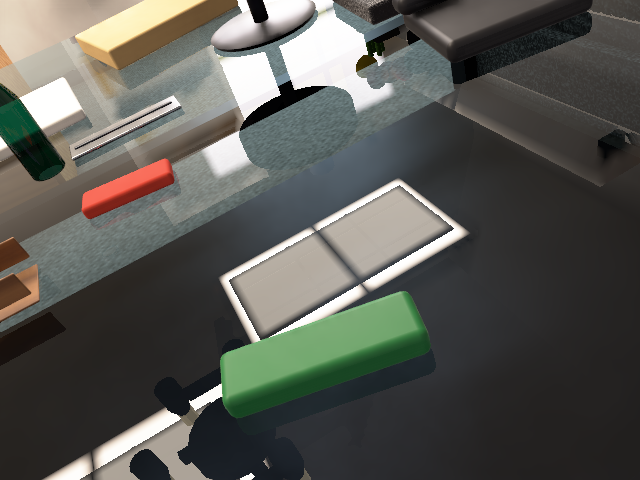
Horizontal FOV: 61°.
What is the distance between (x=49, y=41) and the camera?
11.327 feet

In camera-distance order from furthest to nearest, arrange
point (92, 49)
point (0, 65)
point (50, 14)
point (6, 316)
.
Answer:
1. point (50, 14)
2. point (0, 65)
3. point (92, 49)
4. point (6, 316)

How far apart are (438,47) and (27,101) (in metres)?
0.859

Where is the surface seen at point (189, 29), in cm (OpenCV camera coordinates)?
(-29.7, -47.9, 122.9)

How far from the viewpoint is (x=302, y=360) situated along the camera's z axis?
423mm

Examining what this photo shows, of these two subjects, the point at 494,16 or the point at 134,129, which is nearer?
the point at 494,16

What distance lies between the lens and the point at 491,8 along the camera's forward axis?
0.785 meters

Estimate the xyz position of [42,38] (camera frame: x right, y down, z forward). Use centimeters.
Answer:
(-176.3, -128.0, 342.8)

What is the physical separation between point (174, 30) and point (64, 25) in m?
2.739

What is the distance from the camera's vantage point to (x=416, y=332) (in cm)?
41.3

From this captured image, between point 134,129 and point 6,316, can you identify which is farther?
point 134,129

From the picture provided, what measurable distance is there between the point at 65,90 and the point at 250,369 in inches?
36.35

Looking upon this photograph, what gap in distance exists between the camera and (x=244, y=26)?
111.1 cm

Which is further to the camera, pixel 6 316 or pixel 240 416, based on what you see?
pixel 6 316

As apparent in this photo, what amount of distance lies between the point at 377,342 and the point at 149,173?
0.463 metres

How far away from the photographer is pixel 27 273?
67.4cm

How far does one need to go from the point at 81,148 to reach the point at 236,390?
2.116 feet

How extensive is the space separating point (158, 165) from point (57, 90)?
0.536 meters

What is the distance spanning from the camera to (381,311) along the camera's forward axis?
437mm

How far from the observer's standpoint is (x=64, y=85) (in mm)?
1139

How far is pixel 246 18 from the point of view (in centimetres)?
114.6

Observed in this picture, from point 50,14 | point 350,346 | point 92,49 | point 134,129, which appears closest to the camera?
point 350,346

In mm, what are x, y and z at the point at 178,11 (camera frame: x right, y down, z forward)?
(-318, -513, 1212)
